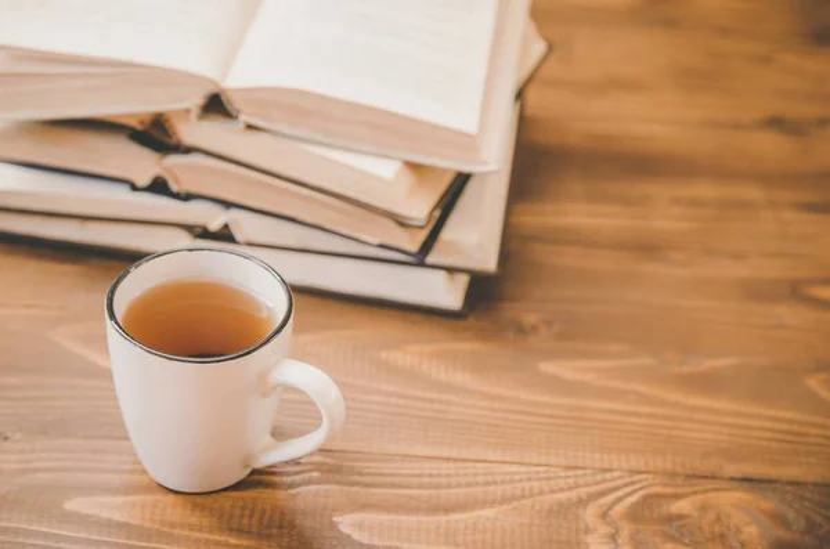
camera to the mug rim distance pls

60cm

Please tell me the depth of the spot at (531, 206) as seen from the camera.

88cm

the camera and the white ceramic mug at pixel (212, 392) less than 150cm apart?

Yes

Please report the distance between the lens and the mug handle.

62cm

